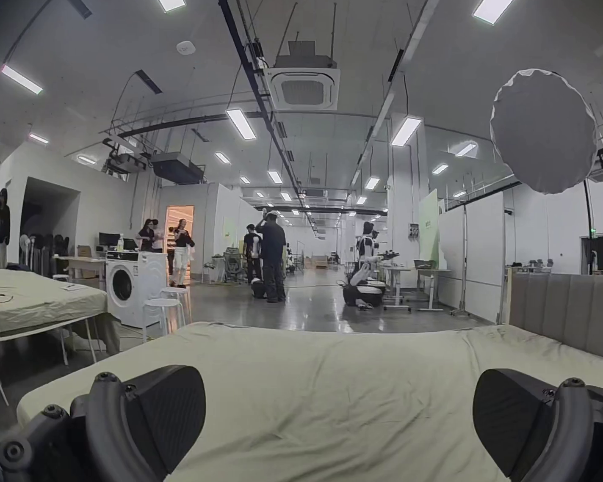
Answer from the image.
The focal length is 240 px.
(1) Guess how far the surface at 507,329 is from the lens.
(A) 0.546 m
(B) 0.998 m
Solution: (B) 0.998 m
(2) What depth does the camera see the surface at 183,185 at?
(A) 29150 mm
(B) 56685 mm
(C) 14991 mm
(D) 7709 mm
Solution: (D) 7709 mm
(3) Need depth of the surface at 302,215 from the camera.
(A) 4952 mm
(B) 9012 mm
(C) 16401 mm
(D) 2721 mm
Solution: (B) 9012 mm
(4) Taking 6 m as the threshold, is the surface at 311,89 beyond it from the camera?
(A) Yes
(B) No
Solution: (B) No
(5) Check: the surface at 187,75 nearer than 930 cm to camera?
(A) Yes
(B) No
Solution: (A) Yes
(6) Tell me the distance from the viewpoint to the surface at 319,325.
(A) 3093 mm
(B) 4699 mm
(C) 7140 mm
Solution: (A) 3093 mm
